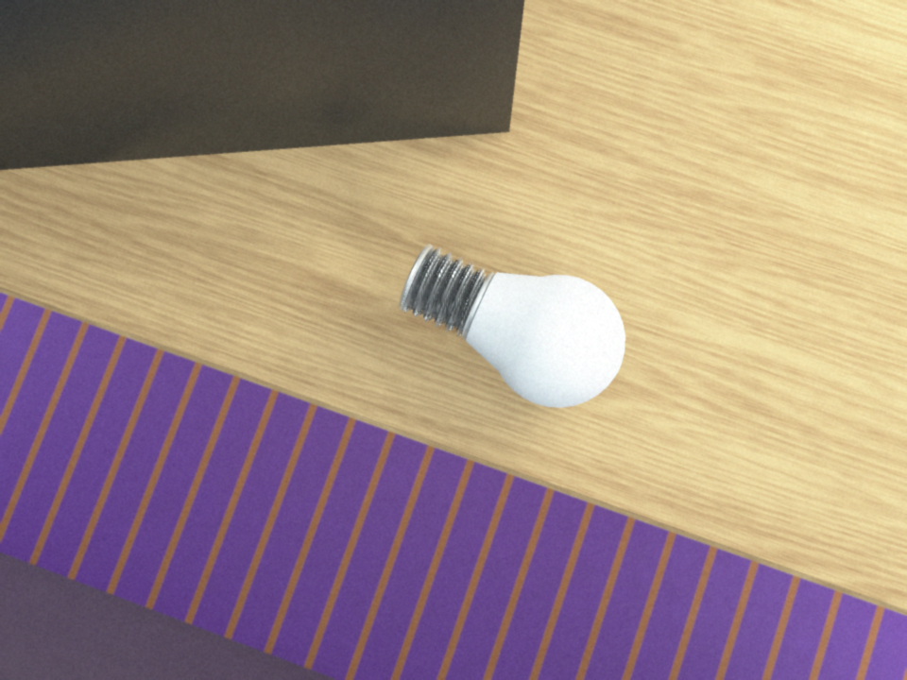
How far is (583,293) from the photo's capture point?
27.1 centimetres

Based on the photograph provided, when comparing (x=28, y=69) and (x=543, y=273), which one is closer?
(x=28, y=69)

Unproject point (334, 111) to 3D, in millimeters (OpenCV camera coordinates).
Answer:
(-41, -79, 288)

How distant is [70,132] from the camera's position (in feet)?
0.953

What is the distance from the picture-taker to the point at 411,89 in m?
0.274

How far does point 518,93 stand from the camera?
321 mm

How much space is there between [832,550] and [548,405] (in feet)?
0.386

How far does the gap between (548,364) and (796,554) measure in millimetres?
120

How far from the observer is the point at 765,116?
1.041 feet

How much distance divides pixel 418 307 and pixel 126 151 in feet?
0.420

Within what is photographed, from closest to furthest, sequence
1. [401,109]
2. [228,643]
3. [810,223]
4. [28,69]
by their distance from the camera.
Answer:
[28,69] → [401,109] → [810,223] → [228,643]

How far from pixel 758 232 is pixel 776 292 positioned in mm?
23

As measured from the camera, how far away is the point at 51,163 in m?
0.319

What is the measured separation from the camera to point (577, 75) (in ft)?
1.053

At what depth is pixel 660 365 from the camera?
307 mm

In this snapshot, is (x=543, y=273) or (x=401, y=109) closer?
(x=401, y=109)

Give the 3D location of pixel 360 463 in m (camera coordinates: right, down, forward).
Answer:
(-0.124, 0.164, 1.106)
